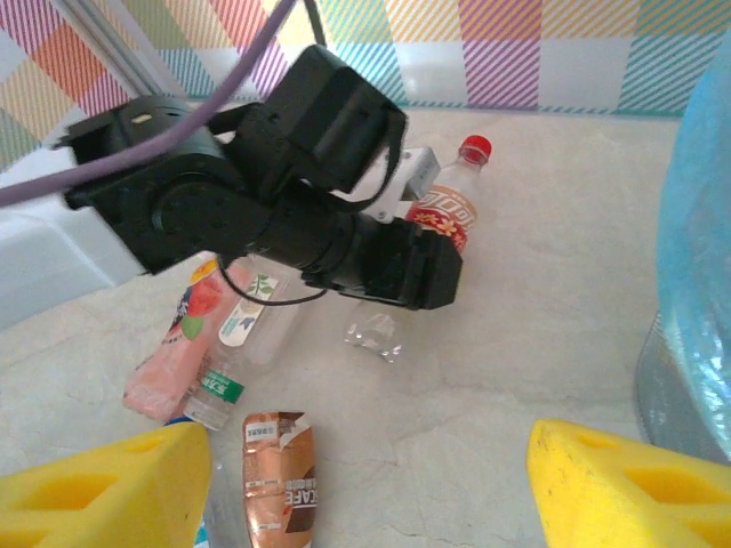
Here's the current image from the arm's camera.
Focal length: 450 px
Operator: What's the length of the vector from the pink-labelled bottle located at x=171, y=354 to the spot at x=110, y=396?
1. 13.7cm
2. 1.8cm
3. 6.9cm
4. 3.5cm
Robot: 1.
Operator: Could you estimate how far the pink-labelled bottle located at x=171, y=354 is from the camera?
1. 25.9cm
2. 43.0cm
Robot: 2.
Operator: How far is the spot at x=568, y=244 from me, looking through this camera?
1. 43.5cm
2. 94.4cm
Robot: 1.
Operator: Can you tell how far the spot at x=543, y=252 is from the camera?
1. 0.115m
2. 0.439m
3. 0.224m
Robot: 2.
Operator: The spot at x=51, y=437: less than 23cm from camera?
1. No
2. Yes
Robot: 1.
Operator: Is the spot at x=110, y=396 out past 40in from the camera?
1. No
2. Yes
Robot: 1.
